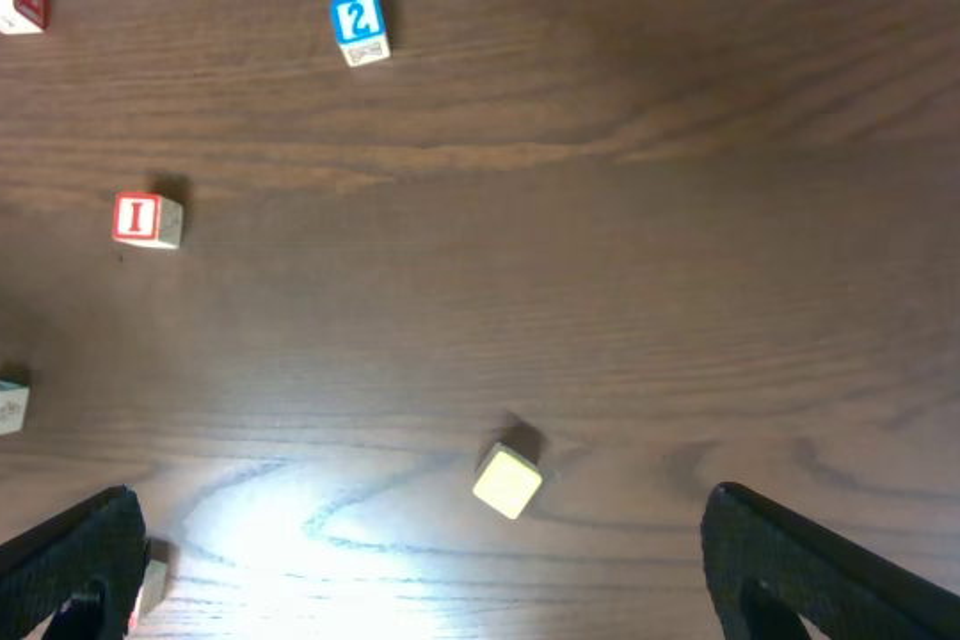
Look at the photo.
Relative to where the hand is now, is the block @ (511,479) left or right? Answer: right
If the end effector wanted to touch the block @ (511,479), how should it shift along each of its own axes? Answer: right by 5.4 centimetres / down by 15.4 centimetres / forward by 19.6 centimetres
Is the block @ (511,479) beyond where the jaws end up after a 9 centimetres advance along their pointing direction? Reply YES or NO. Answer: YES
